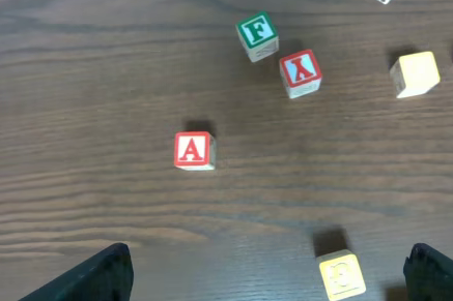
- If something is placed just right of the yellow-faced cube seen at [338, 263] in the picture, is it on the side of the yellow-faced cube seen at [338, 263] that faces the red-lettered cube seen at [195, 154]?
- No
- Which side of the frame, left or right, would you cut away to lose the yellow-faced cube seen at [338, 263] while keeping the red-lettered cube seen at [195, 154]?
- Right
